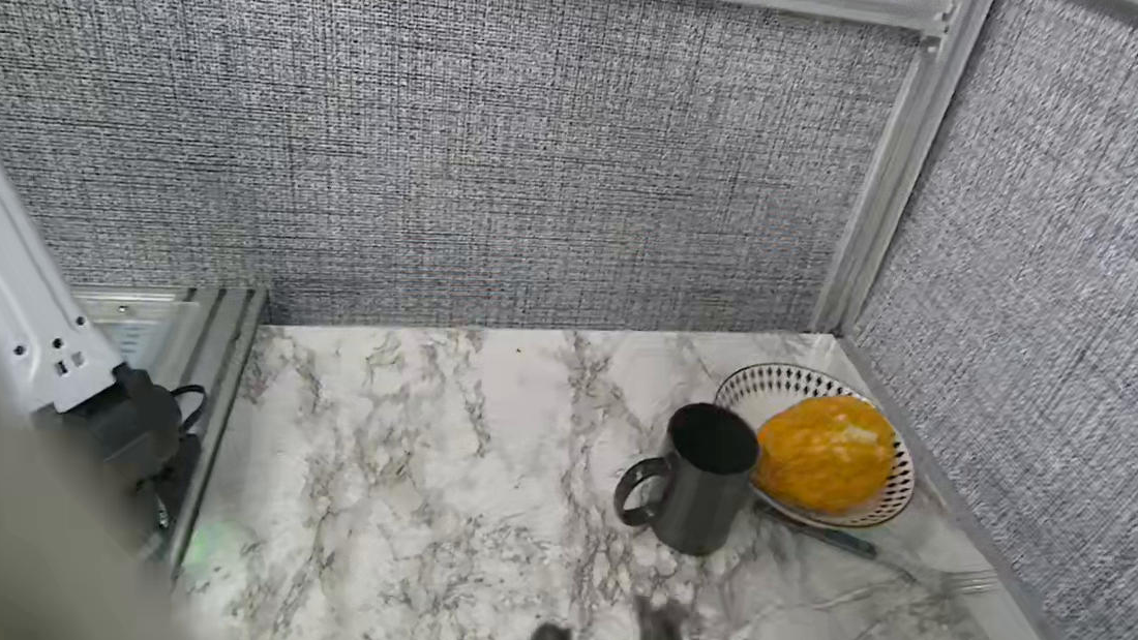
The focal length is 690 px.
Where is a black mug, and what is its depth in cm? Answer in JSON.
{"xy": [699, 479], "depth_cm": 56.9}
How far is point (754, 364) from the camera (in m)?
0.781
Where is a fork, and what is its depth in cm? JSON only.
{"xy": [962, 580], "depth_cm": 64.4}
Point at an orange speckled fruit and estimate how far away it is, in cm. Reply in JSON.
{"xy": [821, 469], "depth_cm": 64.5}
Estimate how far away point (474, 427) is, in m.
0.689
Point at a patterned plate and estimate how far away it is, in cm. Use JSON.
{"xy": [778, 377], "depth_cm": 78.9}
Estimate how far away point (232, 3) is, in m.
0.641
